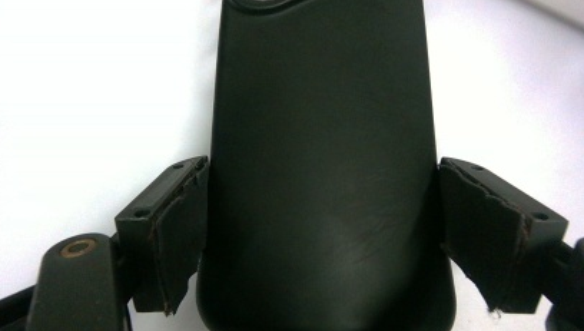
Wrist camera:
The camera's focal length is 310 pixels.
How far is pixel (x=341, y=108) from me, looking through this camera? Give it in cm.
Somewhere near 9.2 cm.

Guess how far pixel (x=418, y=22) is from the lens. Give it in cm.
The depth is 10.4 cm.

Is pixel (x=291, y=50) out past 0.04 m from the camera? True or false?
True

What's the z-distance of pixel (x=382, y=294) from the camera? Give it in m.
About 0.081 m.

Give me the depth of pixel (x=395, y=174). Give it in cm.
About 8.8 cm.

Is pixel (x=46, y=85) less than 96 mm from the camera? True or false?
False

